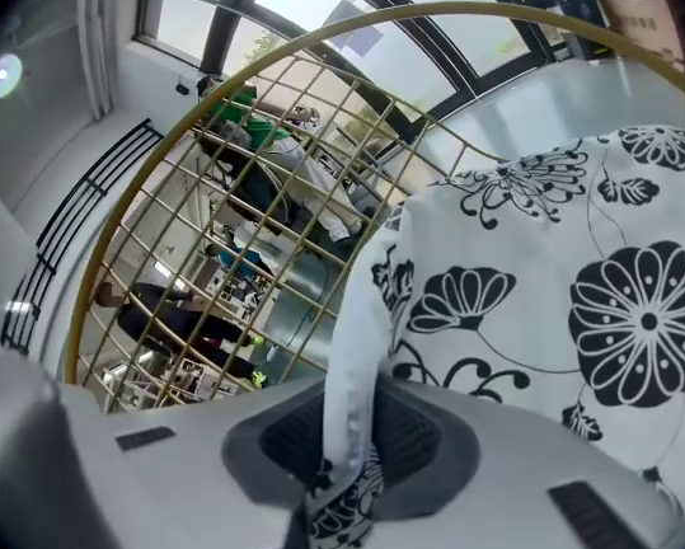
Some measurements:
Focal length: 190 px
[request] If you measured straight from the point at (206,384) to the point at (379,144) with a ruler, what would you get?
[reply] About 13.7ft.
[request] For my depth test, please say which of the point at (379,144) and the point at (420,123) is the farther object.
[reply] The point at (379,144) is deeper.
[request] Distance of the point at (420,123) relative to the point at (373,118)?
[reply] Somewhere around 1.7ft.
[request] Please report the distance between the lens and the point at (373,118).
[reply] About 5.9ft.
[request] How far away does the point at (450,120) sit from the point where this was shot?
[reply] The camera is 4.5ft from the point at (450,120).
